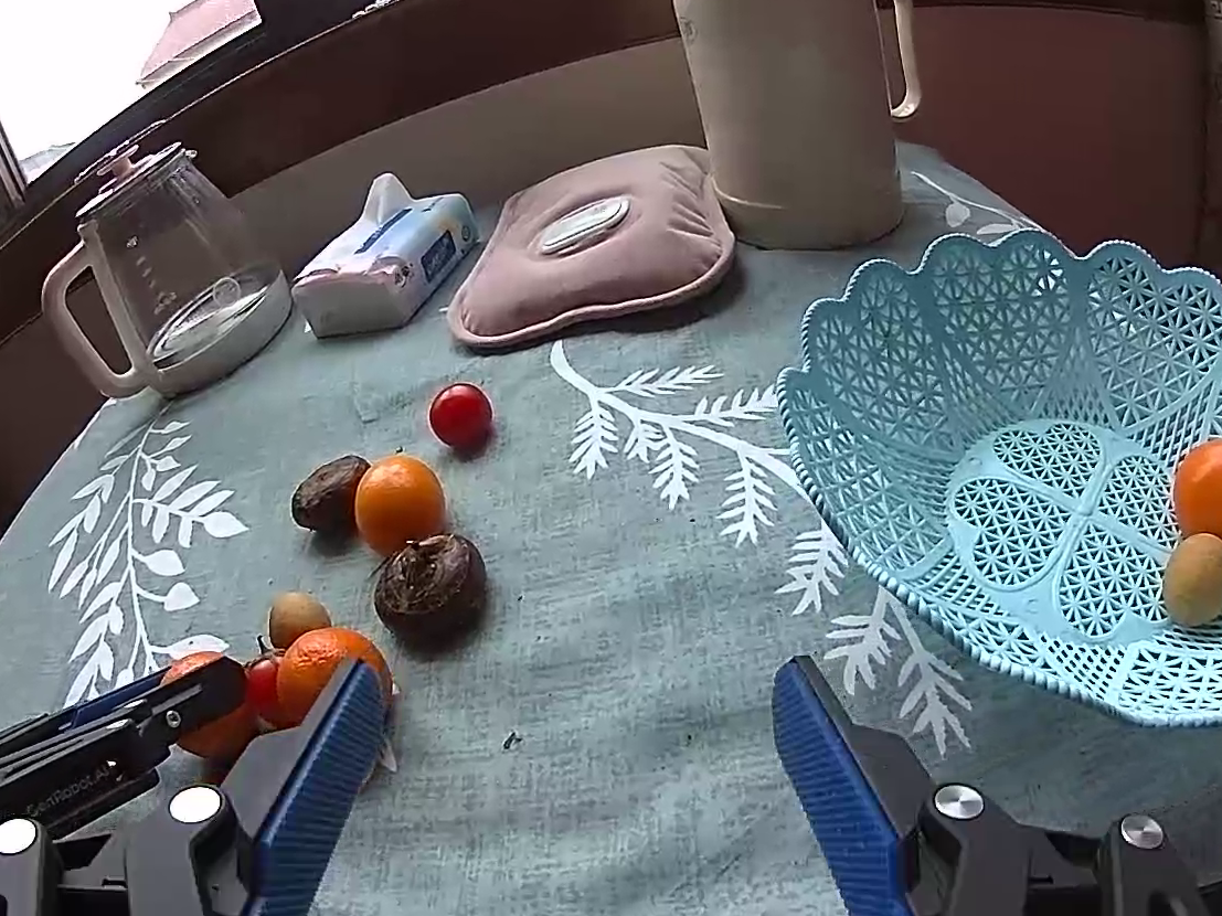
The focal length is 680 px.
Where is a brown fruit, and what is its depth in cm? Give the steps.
Position in the image: (427, 586)
Edge pixels: (374, 606), (486, 575)
Span in the image = √((486 − 374)² + (606 − 575)²) = 116 px
Physical span ≈ 4.2 cm
Distance = focal length × physical span / span in the image = 680 × 4.2 / 116 = 24.6 cm
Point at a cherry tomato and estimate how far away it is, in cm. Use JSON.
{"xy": [458, 412], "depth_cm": 30.9}
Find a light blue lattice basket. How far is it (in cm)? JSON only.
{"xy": [992, 416], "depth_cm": 22.9}
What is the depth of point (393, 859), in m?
0.180
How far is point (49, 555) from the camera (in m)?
0.372
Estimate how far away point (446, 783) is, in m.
0.195
